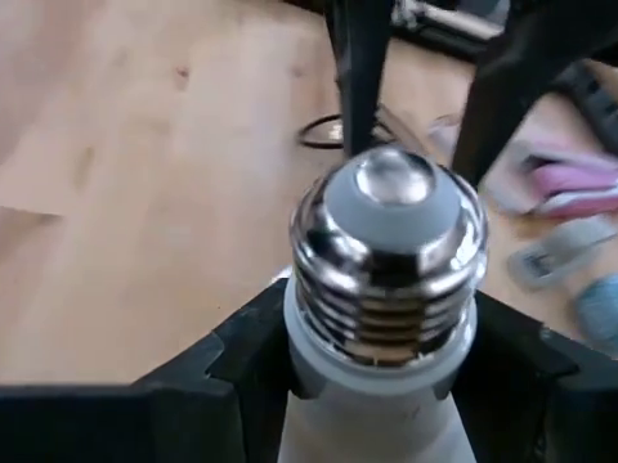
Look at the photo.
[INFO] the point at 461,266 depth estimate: 6.4 cm
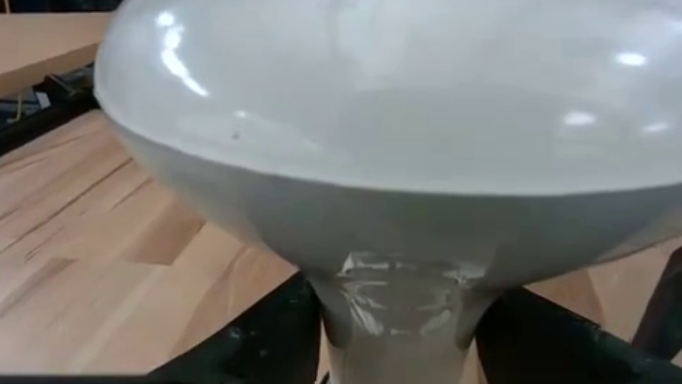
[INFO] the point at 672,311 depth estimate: 15.3 cm
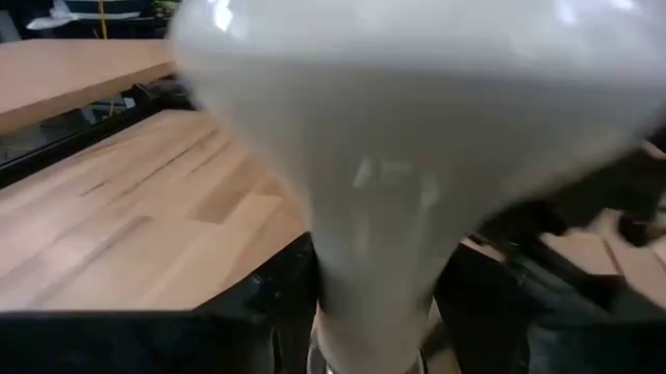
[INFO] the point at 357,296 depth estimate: 8.2 cm
